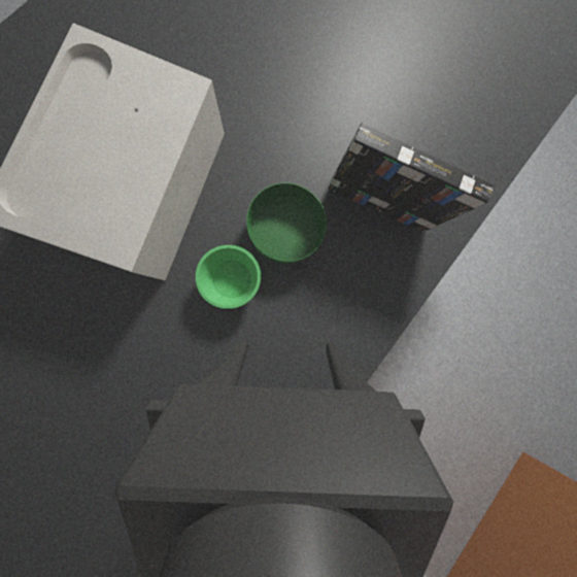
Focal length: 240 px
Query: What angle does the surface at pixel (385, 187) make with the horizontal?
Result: 90 deg
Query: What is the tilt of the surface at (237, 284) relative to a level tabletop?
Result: 0 deg
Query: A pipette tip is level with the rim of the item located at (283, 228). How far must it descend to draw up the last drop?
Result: 1 inch
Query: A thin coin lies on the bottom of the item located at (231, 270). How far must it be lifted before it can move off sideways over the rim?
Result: 1 inch
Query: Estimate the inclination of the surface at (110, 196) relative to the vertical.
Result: 90 deg
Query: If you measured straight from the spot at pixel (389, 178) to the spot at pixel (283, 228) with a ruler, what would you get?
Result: 5 inches
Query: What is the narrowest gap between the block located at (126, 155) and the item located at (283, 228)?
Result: 3 inches
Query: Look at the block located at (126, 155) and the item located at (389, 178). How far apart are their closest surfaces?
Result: 6 inches
